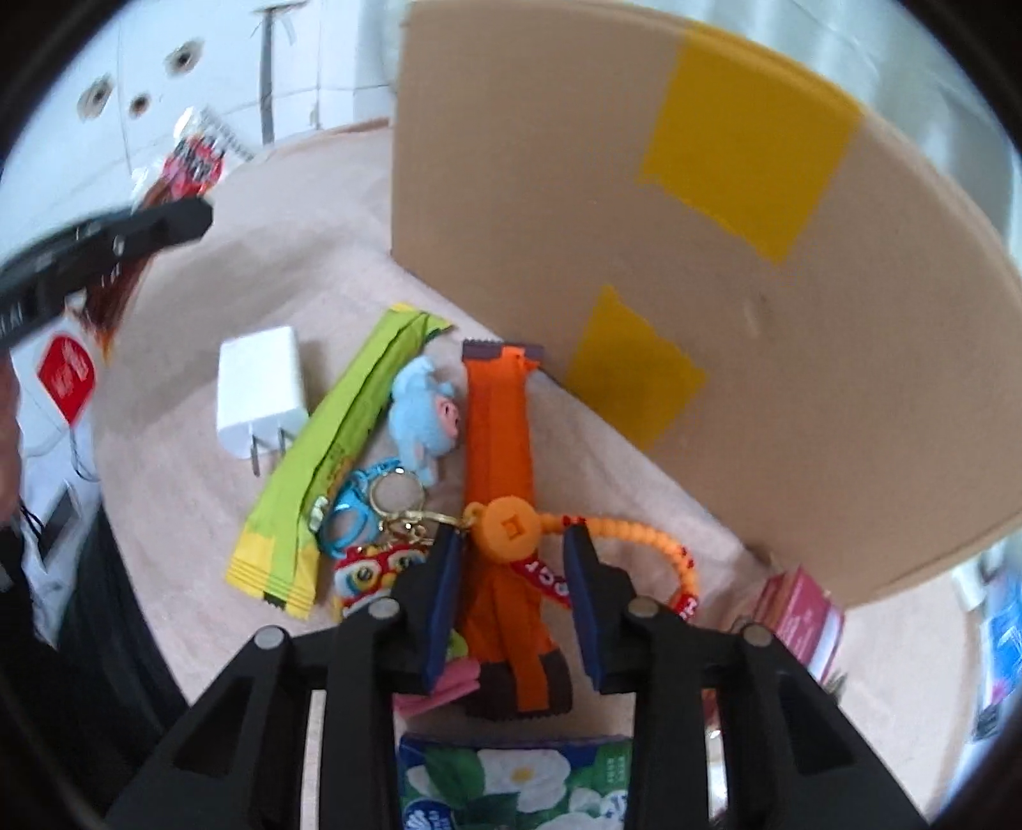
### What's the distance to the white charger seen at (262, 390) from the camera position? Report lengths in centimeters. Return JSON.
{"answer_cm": 13.6}

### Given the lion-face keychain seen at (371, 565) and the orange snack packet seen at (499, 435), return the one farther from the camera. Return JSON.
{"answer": "orange snack packet"}

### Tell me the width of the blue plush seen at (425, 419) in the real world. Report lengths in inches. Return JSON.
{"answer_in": 1.2}

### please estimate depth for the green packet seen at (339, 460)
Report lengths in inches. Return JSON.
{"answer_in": 5.4}

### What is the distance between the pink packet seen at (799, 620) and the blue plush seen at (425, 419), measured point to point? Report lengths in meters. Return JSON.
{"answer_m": 0.170}

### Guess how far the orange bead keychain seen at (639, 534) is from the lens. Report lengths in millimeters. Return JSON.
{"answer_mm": 140}

